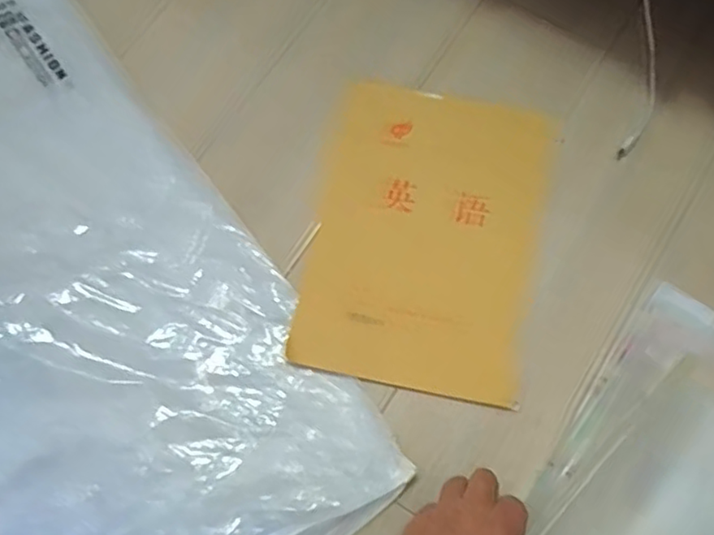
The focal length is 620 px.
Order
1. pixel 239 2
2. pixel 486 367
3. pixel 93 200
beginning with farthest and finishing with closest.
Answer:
pixel 239 2
pixel 93 200
pixel 486 367

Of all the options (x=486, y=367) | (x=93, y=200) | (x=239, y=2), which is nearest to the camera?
(x=486, y=367)

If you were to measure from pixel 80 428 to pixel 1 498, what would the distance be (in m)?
0.082

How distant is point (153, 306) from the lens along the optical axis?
20.55 inches

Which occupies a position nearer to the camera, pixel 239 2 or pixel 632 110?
pixel 632 110

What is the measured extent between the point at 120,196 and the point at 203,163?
0.242 ft

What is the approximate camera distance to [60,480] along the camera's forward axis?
0.500 m

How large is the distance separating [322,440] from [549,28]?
43.2 cm

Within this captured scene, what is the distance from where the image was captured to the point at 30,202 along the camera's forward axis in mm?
545

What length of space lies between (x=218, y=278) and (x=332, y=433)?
159mm

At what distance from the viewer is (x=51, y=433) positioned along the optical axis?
1.653 feet

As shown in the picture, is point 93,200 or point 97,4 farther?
point 97,4

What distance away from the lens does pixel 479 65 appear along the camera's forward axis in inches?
22.49

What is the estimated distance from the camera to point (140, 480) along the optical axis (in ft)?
1.596

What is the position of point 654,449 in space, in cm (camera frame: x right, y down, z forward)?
(22.7, 13.9, 45.4)

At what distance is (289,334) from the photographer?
512 mm

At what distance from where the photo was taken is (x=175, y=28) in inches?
23.61

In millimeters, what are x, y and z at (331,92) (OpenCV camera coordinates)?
(-23, -163, 574)

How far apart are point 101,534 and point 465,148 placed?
0.419m

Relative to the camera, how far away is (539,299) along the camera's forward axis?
0.503m

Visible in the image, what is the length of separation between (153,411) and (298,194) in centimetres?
20.9

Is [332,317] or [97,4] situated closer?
[332,317]

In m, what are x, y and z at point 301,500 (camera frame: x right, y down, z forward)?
(-0.038, 0.166, 0.455)
